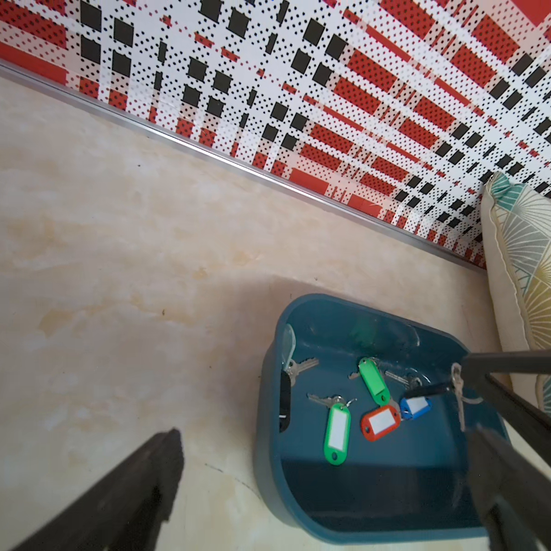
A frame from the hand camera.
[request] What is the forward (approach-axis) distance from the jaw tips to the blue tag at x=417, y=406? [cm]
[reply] approximately 18.2 cm
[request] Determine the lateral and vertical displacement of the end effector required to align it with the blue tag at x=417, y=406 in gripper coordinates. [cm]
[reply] right by 10.6 cm / down by 19.3 cm
